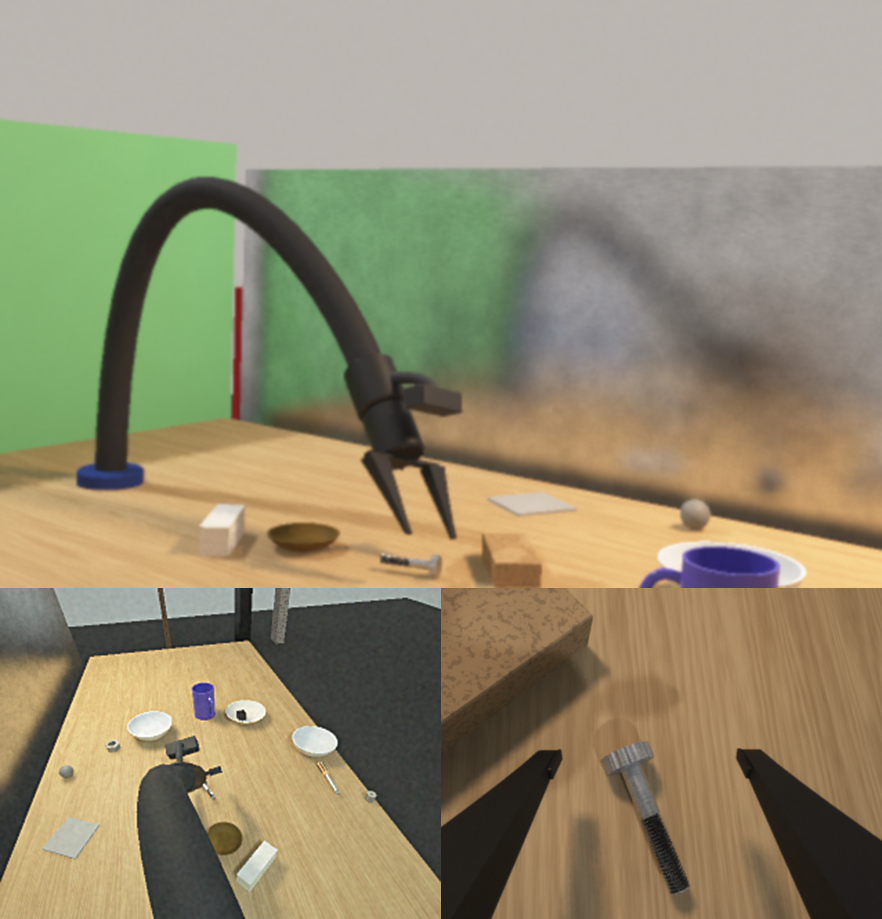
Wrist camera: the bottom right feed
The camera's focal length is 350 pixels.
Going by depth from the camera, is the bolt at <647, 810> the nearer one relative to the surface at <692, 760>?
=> yep
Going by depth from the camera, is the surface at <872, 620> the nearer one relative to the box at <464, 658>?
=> nope
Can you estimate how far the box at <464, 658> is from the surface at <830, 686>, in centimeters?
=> ~20.8 cm
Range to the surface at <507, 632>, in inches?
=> ~5.6 in
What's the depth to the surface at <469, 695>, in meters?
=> ~0.133 m
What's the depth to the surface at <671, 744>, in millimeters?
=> ~183 mm
